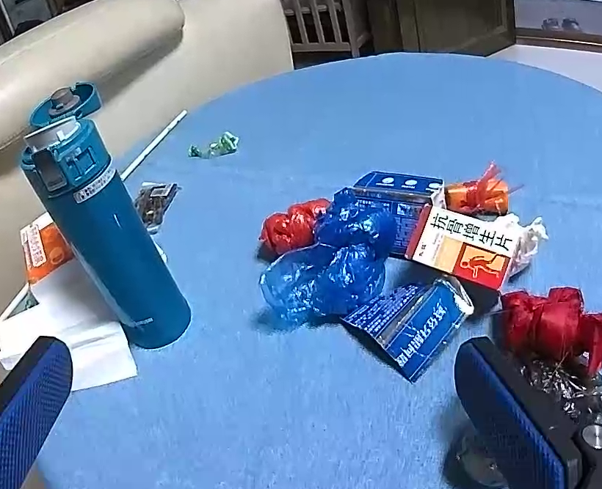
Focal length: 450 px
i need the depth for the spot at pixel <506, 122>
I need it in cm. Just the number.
56.6
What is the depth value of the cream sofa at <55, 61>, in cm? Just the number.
57.9
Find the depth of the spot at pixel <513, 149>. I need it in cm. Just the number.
51.7
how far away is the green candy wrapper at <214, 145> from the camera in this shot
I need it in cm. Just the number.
67.0
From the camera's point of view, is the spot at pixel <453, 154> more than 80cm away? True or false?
False
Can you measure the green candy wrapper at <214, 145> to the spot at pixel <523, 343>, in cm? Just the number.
53.1
